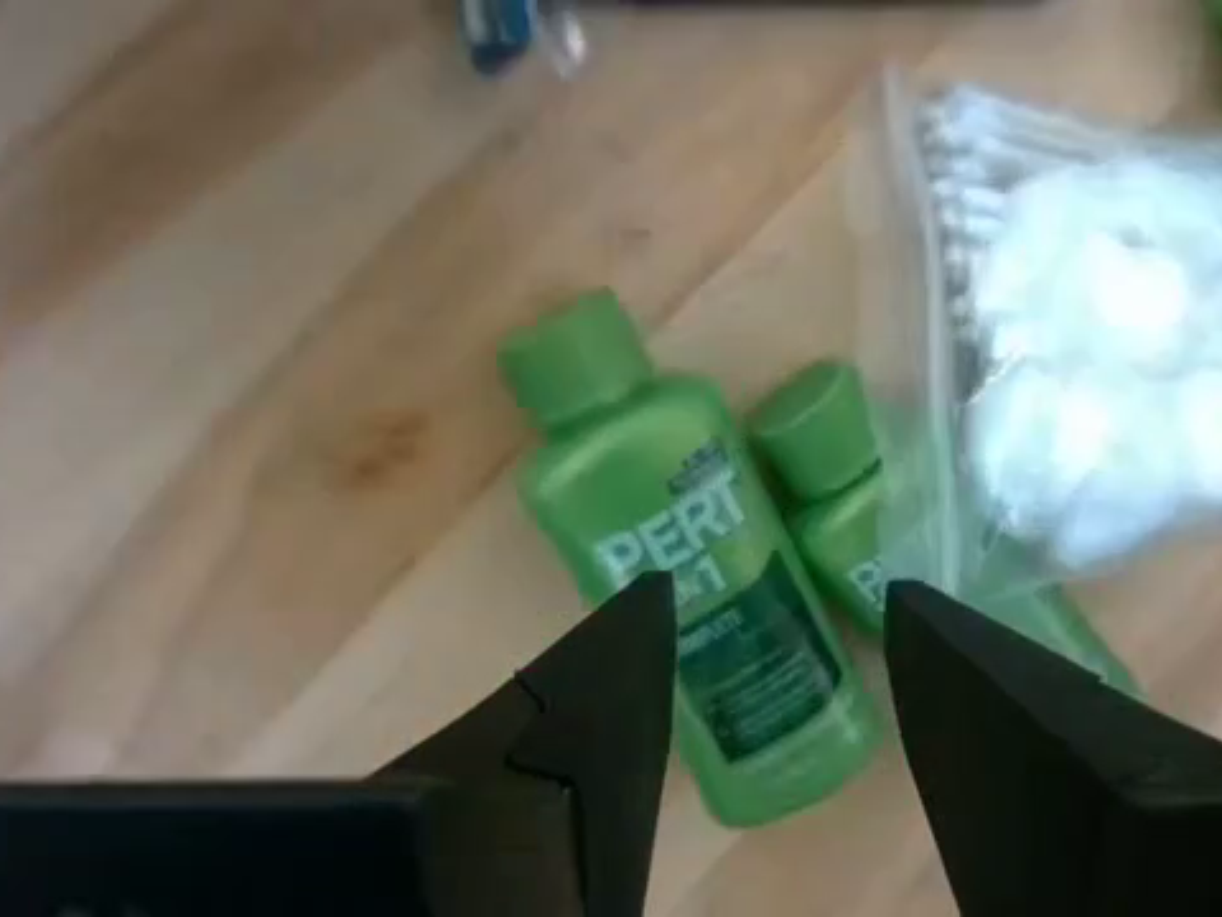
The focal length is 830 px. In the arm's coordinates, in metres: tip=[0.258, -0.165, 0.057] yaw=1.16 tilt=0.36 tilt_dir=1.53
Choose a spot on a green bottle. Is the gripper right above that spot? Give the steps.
Green bottle: at (640, 485)
Where the gripper would land: (720, 555)
Gap right in the image ≈ -0.011 m
Gap up in the image ≈ 0.011 m
Image right, in the arm's axes = (cos(yaw), sin(yaw)) = (cos(1.16), sin(1.16)) = (0.399, 0.917)
Image up, in the arm's axes = (-sin(yaw), cos(yaw)) = (-0.917, 0.399)
Move = gap right × image right + gap up × image up = -0.011 × (0.399, 0.917) + 0.011 × (-0.917, 0.399) = (-0.014, -0.006) m
Target = tip + move = (0.258, -0.165) + (-0.014, -0.006) = (0.244, -0.171) m
Distance to move = √((-0.014)² + (-0.006)²) = 0.015 m
Lined up (within 0.02 m)? 0.015 < 0.02, so yes
